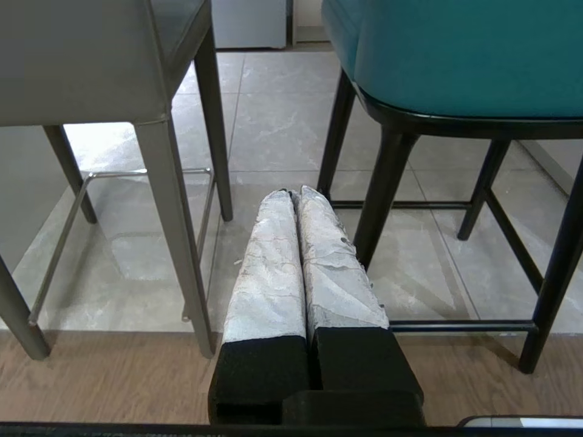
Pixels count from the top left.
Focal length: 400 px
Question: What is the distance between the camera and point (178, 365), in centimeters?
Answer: Roughly 80 centimeters from the viewpoint.

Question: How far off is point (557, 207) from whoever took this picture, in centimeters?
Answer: 122 centimeters from the camera.

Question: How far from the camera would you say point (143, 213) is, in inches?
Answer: About 45 inches.

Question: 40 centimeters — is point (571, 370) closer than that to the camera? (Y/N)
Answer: N

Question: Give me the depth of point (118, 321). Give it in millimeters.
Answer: The camera is 873 millimeters from point (118, 321).

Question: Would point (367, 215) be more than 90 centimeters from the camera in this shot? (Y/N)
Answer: N

